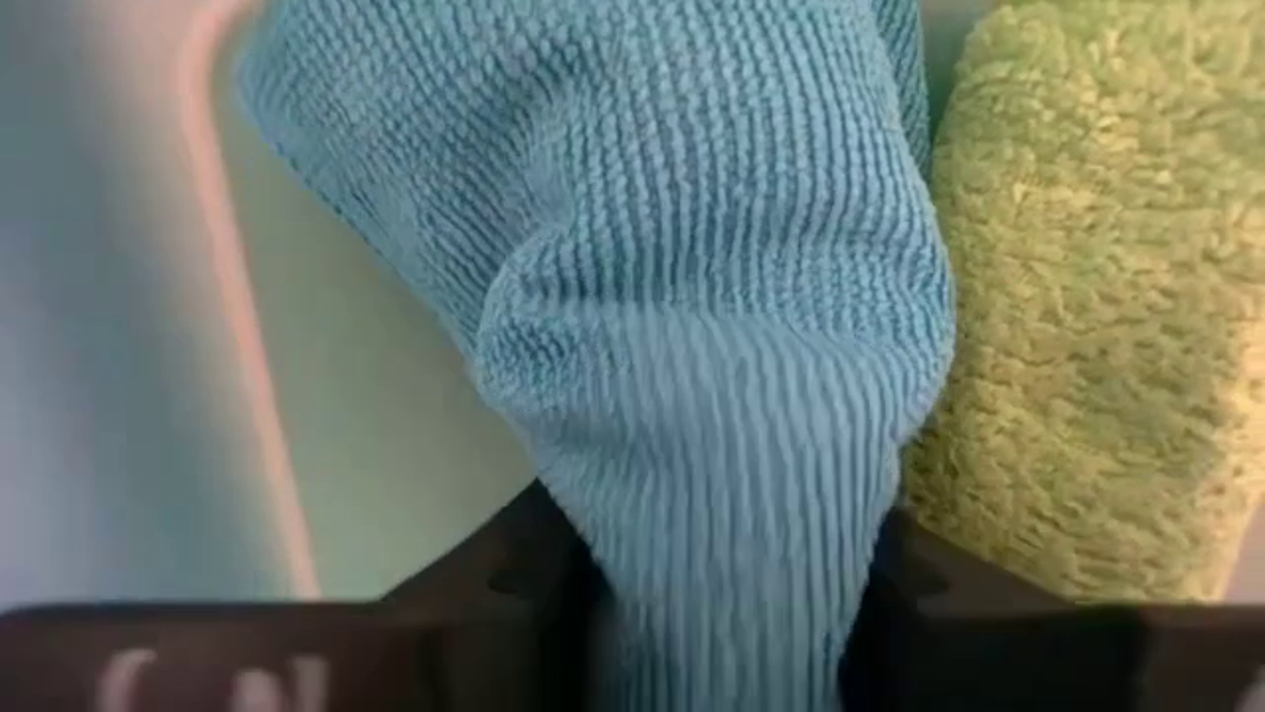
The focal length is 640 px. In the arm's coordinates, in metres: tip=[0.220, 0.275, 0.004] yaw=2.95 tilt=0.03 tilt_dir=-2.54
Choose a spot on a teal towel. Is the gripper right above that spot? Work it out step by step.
Teal towel: at (692, 297)
Where the gripper would land: (696, 466)
Gap right in the image ≈ -0.004 m
Gap up in the image ≈ 0.035 m
Image right, in the arm's axes = (cos(yaw), sin(yaw)) = (cos(2.95), sin(2.95)) = (-0.982, 0.190)
Image up, in the arm's axes = (-sin(yaw), cos(yaw)) = (-0.190, -0.982)
Move = gap right × image right + gap up × image up = -0.004 × (-0.982, 0.190) + 0.035 × (-0.190, -0.982) = (-0.003, -0.035) m
New position = tip + move = (0.220, 0.275) + (-0.003, -0.035) = (0.217, 0.240) m
Length of the move = √((-0.003)² + (-0.035)²) = 0.035 m
Lined up (within 0.02 m)? 0.035 ≥ 0.02, so no
